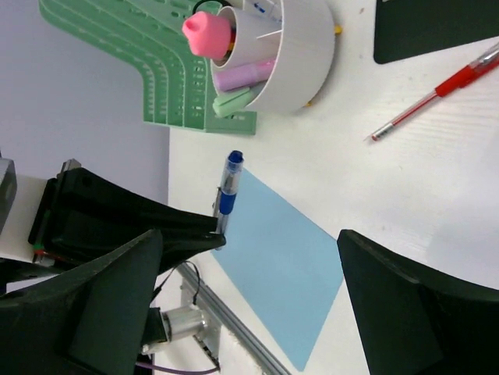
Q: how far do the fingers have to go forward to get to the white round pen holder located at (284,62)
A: 8.5 in
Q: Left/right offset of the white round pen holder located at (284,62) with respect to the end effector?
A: 1.4 in right
